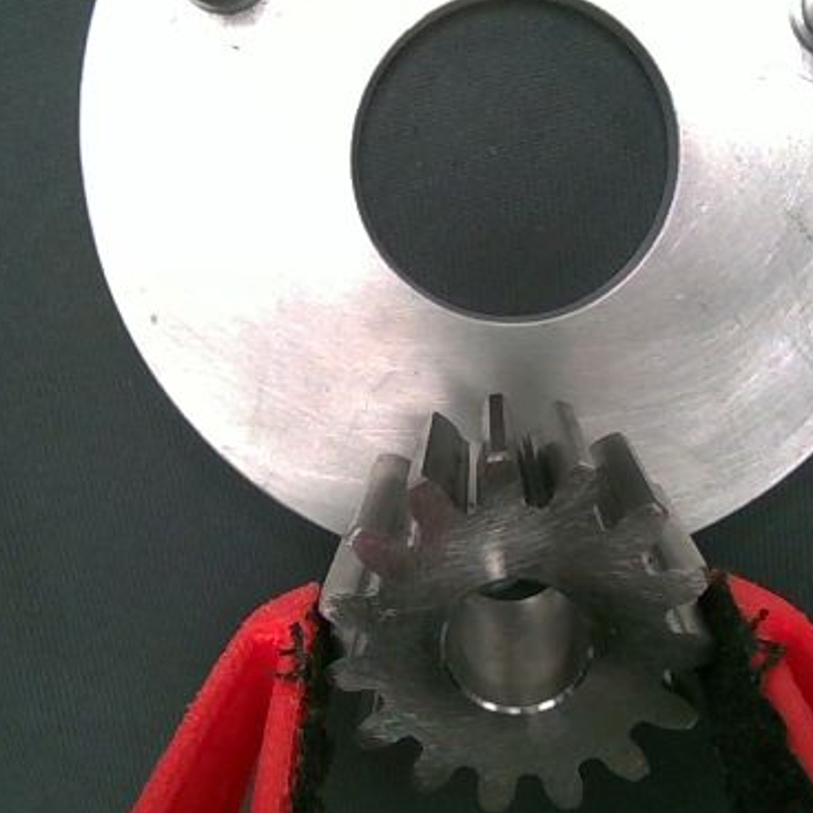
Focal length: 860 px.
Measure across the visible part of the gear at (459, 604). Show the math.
Physical span ≈ 3.7 cm
Endpoints: (322, 609), (696, 597)
Apparent span = √((696 - 322)² + (609 - 597)²) = 374 px
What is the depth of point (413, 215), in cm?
13.7
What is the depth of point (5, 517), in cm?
15.0
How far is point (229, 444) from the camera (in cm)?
13.9
